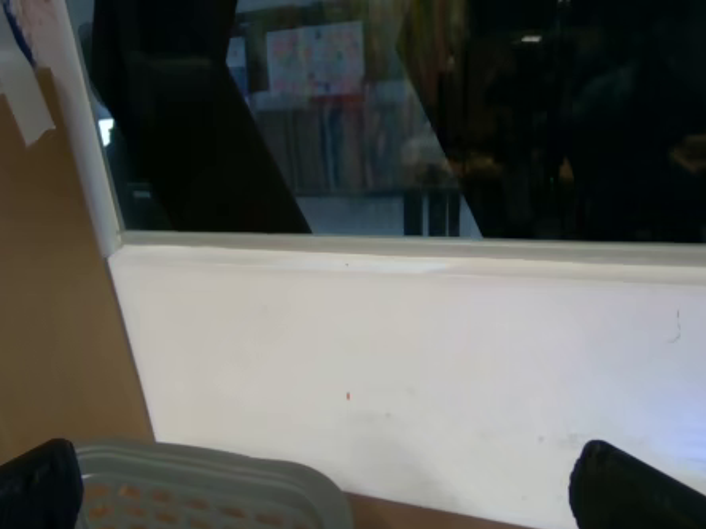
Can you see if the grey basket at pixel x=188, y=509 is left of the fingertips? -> yes
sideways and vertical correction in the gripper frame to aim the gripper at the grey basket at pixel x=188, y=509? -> left: 0.116 m, down: 0.299 m
